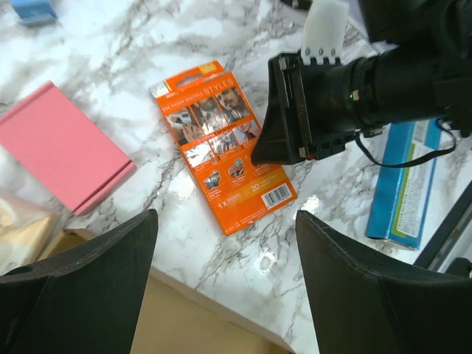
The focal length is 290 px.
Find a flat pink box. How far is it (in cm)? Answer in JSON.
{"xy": [63, 148], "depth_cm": 30.4}
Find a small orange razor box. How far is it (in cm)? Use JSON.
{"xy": [222, 148], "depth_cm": 33.9}
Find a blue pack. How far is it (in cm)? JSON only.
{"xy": [405, 184], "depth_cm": 36.1}
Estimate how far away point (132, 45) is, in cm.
36.1
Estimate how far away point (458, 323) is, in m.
0.044
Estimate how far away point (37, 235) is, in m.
0.274
